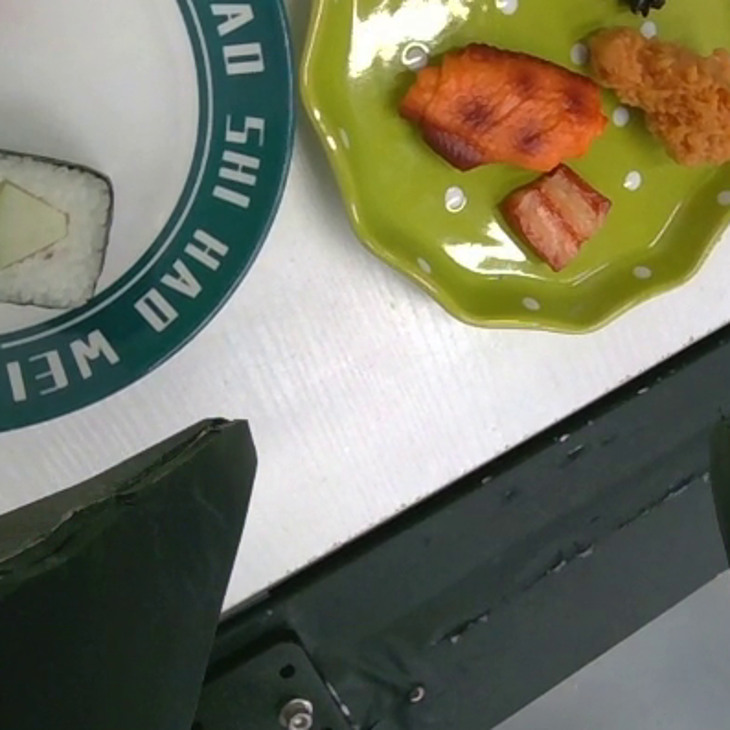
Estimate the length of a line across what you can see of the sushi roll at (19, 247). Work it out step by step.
Real span ≈ 4.0 cm
Opposite edges: (11, 302), (34, 156)
Span in pixels = √((34 - 11)² + (302 - 156)²) = 148 px
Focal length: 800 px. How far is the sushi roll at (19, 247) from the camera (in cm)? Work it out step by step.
Depth = focal length × real span / span in pixels = 800 × 4.0 / 148 = 21.6 cm
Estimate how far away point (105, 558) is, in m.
0.093
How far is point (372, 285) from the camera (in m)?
0.297
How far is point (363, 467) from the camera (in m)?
0.317
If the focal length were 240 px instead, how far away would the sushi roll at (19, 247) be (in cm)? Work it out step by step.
Depth = focal length × real span / span in pixels = 240 × 4.0 / 148 = 6.5 cm
